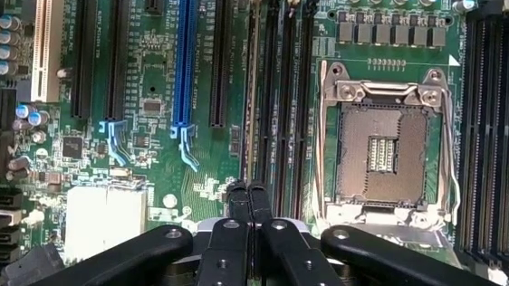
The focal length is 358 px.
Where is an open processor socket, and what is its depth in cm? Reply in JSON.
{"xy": [382, 146], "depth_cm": 20.3}
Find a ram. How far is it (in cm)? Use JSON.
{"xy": [250, 83], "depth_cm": 19.9}
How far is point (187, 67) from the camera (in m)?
0.204
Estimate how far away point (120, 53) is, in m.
0.208
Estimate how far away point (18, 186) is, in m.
0.217
